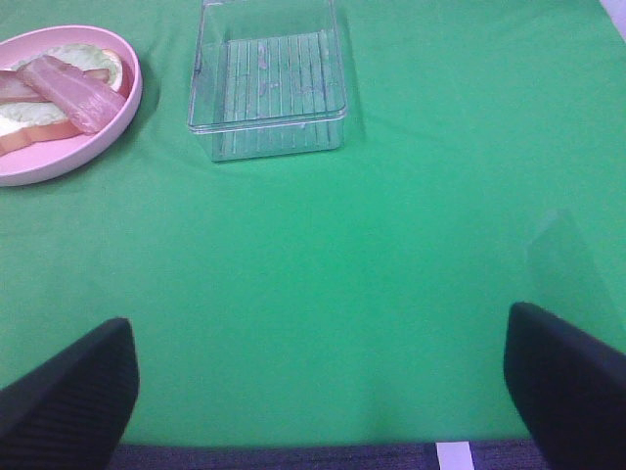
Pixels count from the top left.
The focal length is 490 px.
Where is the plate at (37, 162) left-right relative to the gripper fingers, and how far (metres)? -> left by 0.242 metres
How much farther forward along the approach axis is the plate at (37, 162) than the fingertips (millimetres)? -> about 339 millimetres
